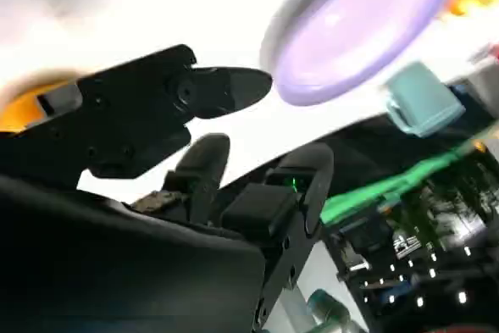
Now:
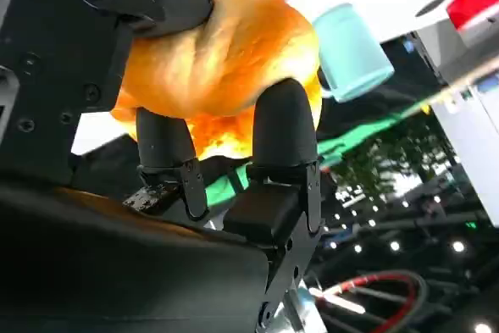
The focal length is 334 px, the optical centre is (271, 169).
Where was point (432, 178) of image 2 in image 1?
[494, 219]
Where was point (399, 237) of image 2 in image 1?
[466, 288]
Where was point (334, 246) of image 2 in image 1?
[392, 300]
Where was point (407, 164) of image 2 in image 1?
[464, 205]
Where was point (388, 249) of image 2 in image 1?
[455, 301]
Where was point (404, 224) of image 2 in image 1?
[469, 272]
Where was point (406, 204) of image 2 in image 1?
[468, 251]
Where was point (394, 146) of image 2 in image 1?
[447, 186]
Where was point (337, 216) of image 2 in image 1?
[392, 267]
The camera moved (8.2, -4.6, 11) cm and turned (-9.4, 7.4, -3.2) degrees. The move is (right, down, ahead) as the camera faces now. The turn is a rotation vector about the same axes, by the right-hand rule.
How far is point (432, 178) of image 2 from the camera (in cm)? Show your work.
Same point in image 1: (494, 219)
Lens distortion: small
With the camera's turn undone = (494, 219) rotated by (9.4, -7.4, 3.2) degrees = (433, 172)
Shift in y = 172 - 178 = -6 px, too small to triangulate
Estimated depth ~ 416.6 cm
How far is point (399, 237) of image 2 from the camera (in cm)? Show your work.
Same point in image 1: (466, 288)
Lens distortion: small
With the camera's turn undone = (466, 288) rotated by (9.4, -7.4, 3.2) degrees = (400, 232)
Shift in y = 232 - 237 = -5 px, too small to triangulate
Estimated depth ~ 459.7 cm
